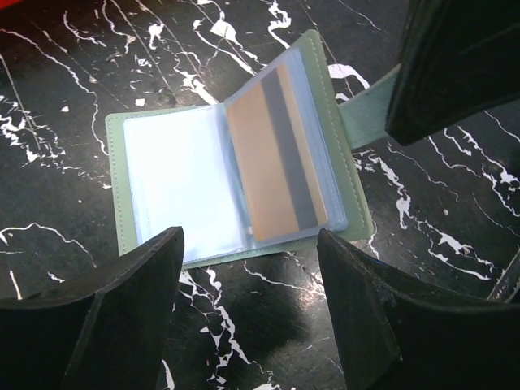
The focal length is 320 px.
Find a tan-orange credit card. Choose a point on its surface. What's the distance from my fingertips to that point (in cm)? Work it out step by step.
Where the fingertips would meet: pixel (250, 236), depth ≈ 14.9 cm
Tan-orange credit card: pixel (284, 198), depth ≈ 16.9 cm
Forward = object depth − fingertip depth = 16.9 − 14.9 = 2.0 cm
Right of the fingertips ≈ 1.8 cm
Down from the fingertips ≈ -1.8 cm
Total distance = √(forward² + right² + down²) = √(2.0² + 1.8² + (-1.8)²) = 3.2 cm
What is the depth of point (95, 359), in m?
0.067
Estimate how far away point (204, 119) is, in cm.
21.3
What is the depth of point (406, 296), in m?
0.071
